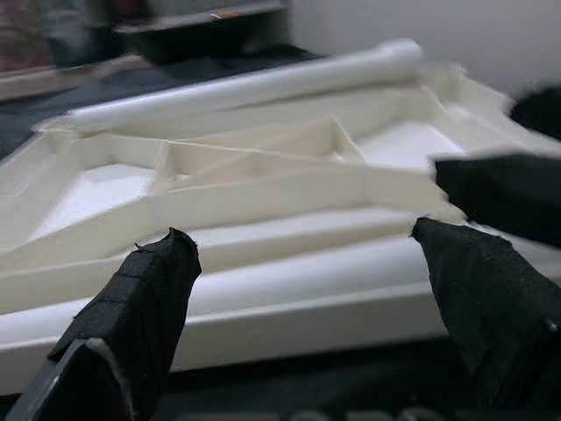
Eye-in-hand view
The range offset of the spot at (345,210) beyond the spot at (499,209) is 15.5 cm.
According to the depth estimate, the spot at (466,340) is 7.7 cm from the camera.
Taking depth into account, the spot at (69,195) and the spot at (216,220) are 18.6 cm apart.
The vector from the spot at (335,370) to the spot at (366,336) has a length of 2.3 cm.
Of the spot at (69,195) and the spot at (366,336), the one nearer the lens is the spot at (366,336).
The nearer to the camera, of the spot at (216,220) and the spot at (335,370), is the spot at (335,370).
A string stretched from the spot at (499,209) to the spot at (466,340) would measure 5.4 cm.
